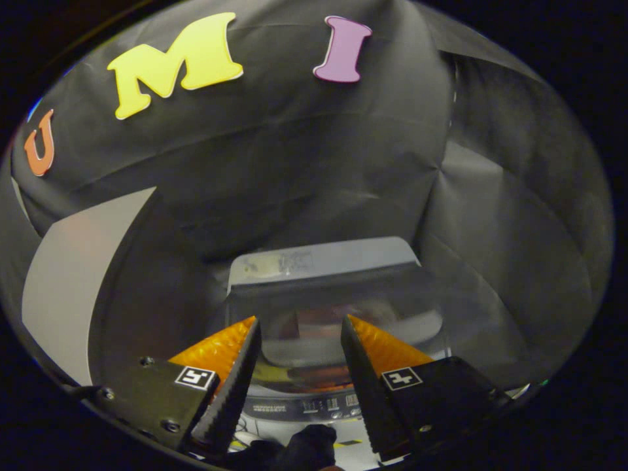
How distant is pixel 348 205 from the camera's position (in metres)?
0.84

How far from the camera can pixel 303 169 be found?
681 millimetres

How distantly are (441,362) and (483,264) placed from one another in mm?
661

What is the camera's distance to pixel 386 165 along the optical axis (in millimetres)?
660

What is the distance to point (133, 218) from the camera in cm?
17.3

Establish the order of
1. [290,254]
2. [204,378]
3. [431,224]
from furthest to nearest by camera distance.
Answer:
[431,224] → [290,254] → [204,378]

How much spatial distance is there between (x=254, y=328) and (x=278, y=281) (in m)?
0.20

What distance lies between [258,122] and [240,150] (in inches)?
4.50

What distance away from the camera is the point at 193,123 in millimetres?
407

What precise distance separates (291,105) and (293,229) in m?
0.60

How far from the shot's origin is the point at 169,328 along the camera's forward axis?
8.02 inches

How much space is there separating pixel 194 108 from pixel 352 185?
615 millimetres

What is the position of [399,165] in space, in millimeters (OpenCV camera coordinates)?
(291, -271, 637)

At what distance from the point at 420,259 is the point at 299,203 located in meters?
0.56

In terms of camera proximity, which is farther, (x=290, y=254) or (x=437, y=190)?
(x=437, y=190)

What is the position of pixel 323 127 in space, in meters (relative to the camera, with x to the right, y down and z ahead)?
(0.032, -0.378, 0.561)

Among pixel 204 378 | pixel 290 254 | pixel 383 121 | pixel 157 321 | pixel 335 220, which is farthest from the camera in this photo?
pixel 335 220

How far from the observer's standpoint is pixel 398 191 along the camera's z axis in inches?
27.82

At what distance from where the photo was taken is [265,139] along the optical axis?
21.36 inches

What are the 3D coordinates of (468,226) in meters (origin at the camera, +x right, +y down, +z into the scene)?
(0.495, -0.037, 0.537)

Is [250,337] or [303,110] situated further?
[303,110]

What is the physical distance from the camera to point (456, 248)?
60.5 centimetres

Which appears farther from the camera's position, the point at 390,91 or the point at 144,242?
the point at 390,91
